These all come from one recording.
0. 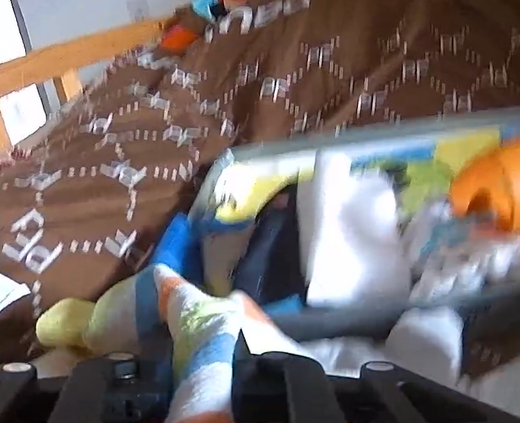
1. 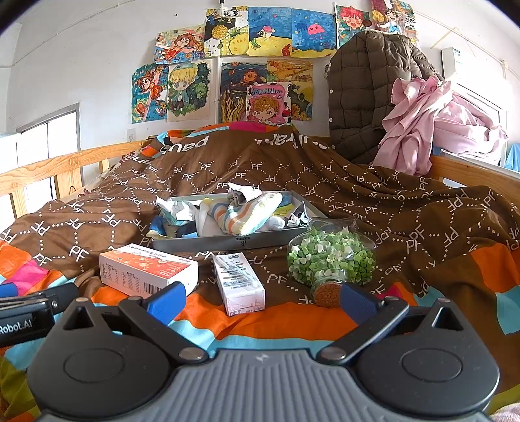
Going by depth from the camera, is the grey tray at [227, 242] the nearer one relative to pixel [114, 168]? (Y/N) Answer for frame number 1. Y
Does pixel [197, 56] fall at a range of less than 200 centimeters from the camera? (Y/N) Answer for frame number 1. Y
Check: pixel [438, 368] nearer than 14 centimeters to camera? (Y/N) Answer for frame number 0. N
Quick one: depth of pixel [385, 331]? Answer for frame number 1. about 6.2 centimeters
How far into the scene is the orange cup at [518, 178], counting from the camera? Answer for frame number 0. about 19.7 centimeters
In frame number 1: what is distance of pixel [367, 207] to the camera about 54.1 centimeters
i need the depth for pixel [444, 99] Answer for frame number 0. about 48.7 centimeters
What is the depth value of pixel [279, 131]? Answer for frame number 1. about 89.0 centimeters
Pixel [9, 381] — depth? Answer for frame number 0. about 7.5 centimeters
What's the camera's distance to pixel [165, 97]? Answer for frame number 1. about 118.9 centimeters
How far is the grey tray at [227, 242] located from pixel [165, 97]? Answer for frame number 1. about 120.6 centimeters
